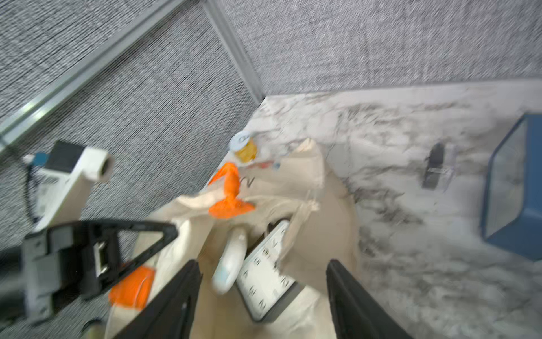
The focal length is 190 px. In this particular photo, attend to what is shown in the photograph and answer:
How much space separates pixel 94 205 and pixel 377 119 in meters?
0.733

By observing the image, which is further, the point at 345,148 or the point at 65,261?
the point at 345,148

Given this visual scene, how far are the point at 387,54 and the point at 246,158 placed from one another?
1.411 ft

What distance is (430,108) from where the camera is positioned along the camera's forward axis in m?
0.426

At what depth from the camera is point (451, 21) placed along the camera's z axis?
352 mm

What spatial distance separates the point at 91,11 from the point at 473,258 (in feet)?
2.609

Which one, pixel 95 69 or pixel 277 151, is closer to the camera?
pixel 95 69

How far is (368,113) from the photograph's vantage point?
50.7 cm

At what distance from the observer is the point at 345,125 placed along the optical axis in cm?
51.9

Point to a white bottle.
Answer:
[231,257]

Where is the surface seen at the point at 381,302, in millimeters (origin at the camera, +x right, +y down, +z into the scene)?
(170, 185, 277)

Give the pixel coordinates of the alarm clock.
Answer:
(264,283)

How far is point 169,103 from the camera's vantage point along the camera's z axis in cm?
54.5

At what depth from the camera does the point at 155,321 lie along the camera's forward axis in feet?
0.198

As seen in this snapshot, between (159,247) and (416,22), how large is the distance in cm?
57.2

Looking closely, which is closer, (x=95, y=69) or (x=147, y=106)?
(x=95, y=69)

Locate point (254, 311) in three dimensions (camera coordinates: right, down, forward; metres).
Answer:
(-0.018, 0.229, 0.320)

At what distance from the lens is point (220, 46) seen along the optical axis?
0.621 meters

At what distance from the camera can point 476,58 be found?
1.204 ft
